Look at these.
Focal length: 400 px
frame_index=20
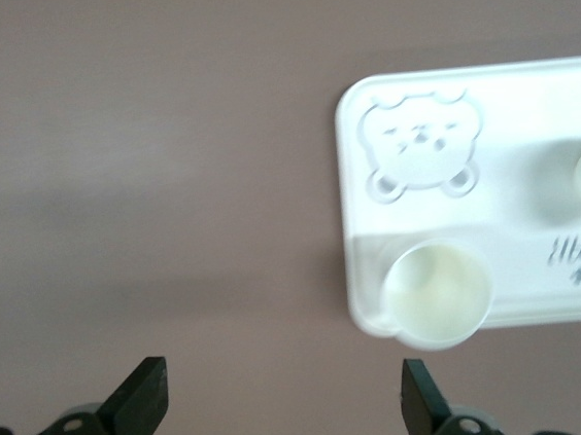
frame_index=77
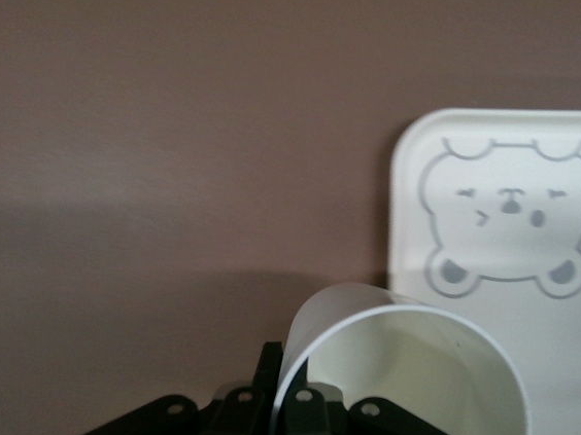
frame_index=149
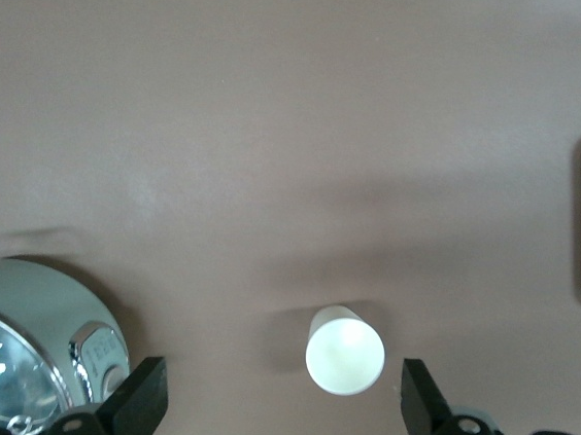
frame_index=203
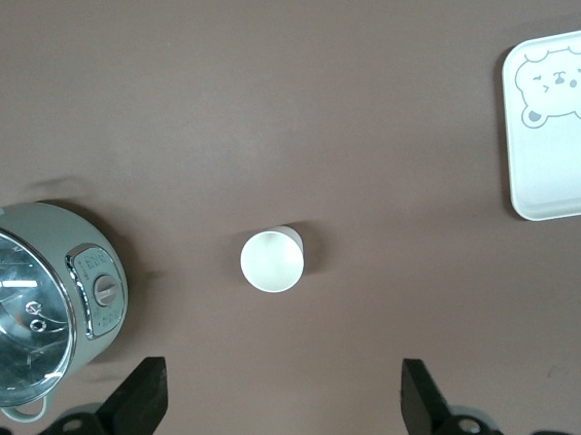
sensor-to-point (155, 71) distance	54.3 centimeters
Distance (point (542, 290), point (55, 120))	71.4 centimeters
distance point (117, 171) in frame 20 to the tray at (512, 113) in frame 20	34.0 centimeters
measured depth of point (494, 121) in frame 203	49.6 centimeters
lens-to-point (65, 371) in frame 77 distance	23.8 centimeters
